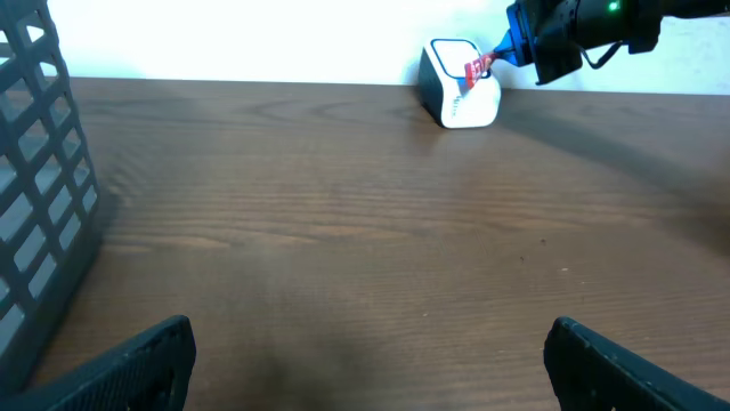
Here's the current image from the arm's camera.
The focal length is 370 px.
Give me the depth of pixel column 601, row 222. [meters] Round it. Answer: Around 0.39 m
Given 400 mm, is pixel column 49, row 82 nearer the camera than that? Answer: Yes
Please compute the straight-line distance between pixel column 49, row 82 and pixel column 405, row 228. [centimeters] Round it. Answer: Around 28 cm
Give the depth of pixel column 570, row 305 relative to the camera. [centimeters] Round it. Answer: Around 30 cm
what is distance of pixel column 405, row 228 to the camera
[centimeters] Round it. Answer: Around 35 cm
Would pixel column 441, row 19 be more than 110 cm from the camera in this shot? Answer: No
